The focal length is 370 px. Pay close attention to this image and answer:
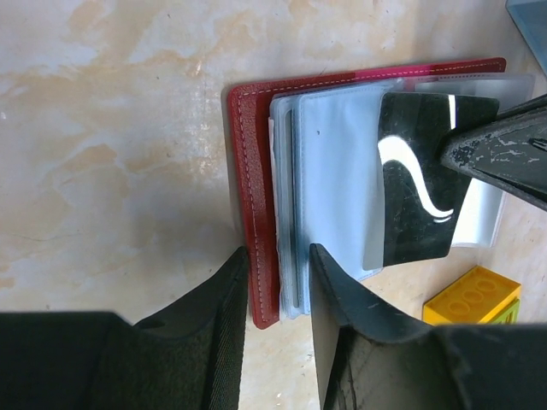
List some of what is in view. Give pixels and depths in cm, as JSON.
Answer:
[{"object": "glossy dark card", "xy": [416, 179], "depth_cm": 17.1}, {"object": "marbled tabletop", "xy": [40, 128], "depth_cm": 10.2}]

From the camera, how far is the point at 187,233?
13.7 cm

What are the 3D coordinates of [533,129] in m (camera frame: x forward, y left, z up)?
(0.149, -0.108, 0.031)

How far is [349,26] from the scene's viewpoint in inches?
5.73

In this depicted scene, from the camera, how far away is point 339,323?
0.244ft

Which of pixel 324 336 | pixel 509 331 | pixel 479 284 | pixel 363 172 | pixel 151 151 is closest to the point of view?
pixel 509 331

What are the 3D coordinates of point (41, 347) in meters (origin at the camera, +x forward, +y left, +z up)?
(0.033, 0.021, -0.013)

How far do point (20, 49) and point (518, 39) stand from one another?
24.6cm

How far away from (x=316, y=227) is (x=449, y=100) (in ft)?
0.266

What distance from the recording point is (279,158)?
137 millimetres

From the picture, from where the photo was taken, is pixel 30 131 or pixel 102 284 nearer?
pixel 30 131

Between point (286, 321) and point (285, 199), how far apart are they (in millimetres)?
70

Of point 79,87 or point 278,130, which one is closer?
point 79,87

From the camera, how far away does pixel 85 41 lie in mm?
102

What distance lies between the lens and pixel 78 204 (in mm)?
114

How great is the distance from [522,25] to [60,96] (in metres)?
0.234

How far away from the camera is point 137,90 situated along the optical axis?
113 millimetres

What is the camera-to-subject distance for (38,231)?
11.0 cm
